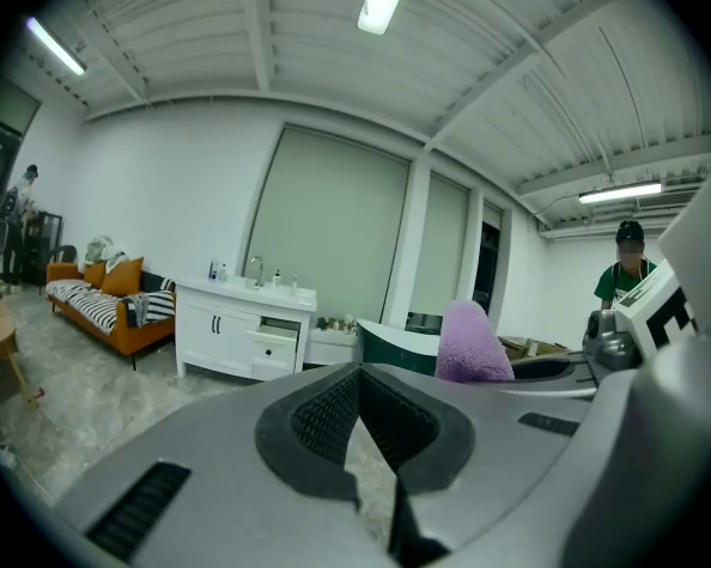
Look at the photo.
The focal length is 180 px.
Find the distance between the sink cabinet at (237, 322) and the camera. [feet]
3.5
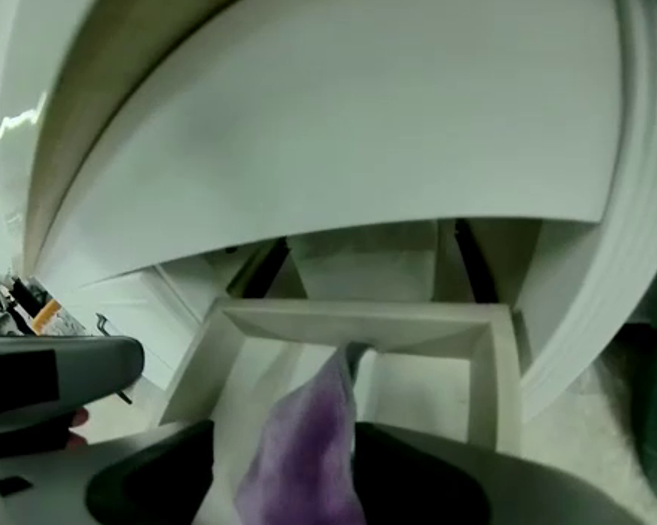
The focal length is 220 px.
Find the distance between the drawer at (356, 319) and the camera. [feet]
0.5
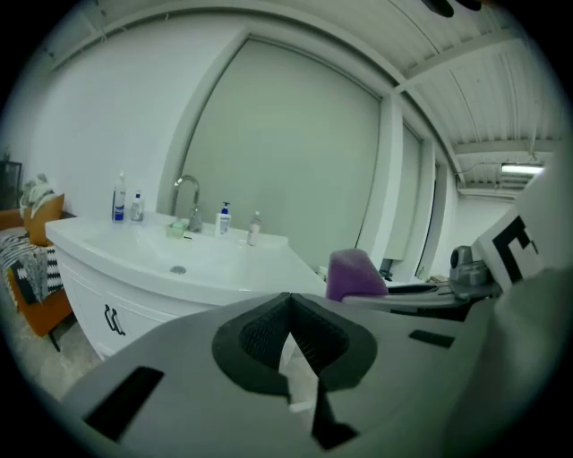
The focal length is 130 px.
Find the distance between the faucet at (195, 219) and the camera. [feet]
1.8
